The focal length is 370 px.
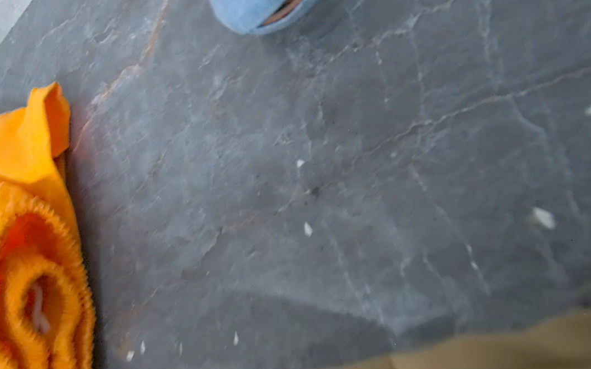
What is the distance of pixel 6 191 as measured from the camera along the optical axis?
0.790 feet

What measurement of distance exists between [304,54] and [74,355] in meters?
0.20

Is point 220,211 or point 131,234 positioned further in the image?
point 131,234

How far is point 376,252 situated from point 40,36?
325 millimetres

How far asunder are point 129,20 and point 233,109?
0.11 m

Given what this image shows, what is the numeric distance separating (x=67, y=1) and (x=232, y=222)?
9.03 inches

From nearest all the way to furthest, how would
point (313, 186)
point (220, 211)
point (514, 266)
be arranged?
point (514, 266) < point (313, 186) < point (220, 211)

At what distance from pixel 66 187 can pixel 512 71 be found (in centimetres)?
27.0

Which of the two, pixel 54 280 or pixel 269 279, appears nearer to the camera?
pixel 269 279

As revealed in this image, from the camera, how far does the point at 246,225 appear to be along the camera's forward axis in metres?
0.16

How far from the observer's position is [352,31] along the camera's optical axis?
0.14 meters

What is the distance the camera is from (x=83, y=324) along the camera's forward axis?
0.21 metres

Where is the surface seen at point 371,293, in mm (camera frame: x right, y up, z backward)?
(25, -35, -125)

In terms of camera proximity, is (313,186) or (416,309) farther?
(313,186)

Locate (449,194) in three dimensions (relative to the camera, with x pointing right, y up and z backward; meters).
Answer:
(0.045, -0.004, -0.117)

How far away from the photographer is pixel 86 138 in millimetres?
248

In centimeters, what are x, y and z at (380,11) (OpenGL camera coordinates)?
(2.8, 5.3, -13.7)

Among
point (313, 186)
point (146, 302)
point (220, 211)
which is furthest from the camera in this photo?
point (146, 302)

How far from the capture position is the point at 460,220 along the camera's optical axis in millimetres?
114

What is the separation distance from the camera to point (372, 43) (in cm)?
13.8

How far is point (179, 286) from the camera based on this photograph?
0.593 ft

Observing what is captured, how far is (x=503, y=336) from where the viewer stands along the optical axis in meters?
0.10
